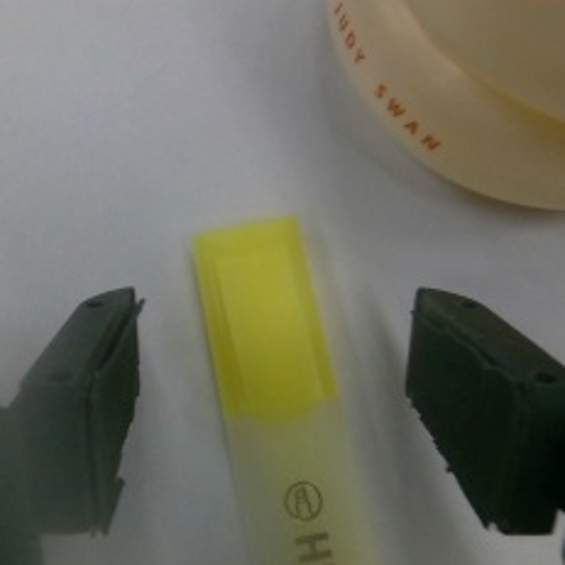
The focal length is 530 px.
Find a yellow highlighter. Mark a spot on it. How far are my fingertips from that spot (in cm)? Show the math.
Where the fingertips would meet: pixel (268, 323), depth ≈ 11.2 cm
Yellow highlighter: pixel (297, 485), depth ≈ 10.3 cm
Ahead = object depth - fingertip depth = 10.3 - 11.2 = -0.9 cm
Right of the fingertips ≈ 0.5 cm
Down from the fingertips ≈ 3.1 cm
Total distance = √(ahead² + right² + down²) = √((-0.9)² + 0.5² + 3.1²) = 3.3 cm
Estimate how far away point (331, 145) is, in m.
0.129
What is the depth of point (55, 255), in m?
0.127
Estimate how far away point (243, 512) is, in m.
0.116
